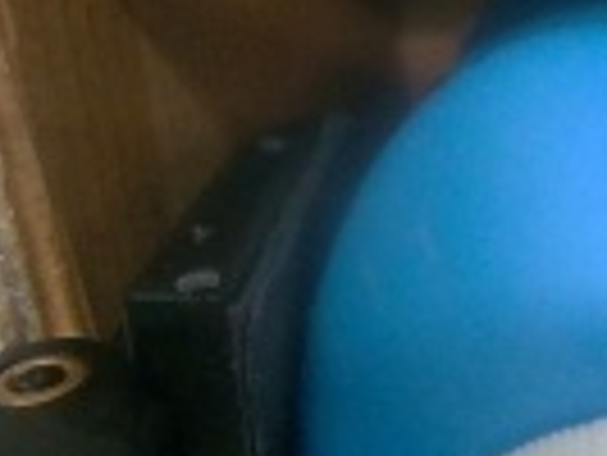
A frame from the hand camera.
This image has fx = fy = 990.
How much farther the surface at x=98, y=70 is than the surface at x=449, y=253 from the camera: 3.6 centimeters.
Measured from the camera, the surface at x=586, y=362 is 6.3 centimeters away.
A string stretched from the box near x=93, y=6 to the surface at x=449, y=253 would measure 5.4 centimeters.
The scene depth at the surface at x=499, y=453 is 6.5 centimeters.
The camera sees the box near x=93, y=6 at a depth of 10.6 centimeters.
